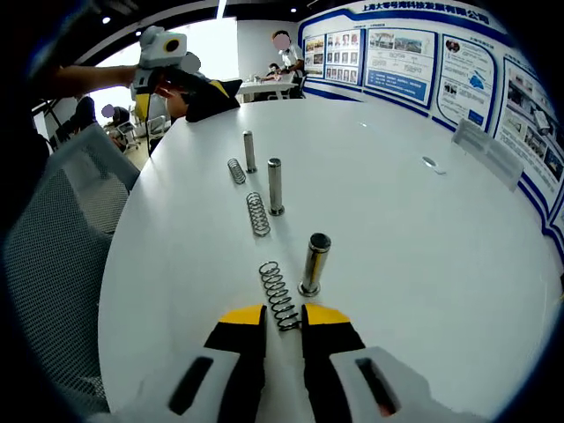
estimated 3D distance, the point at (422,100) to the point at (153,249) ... 2516 mm
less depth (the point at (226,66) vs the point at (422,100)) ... the point at (422,100)
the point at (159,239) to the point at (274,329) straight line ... 146 mm
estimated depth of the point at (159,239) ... 164 mm
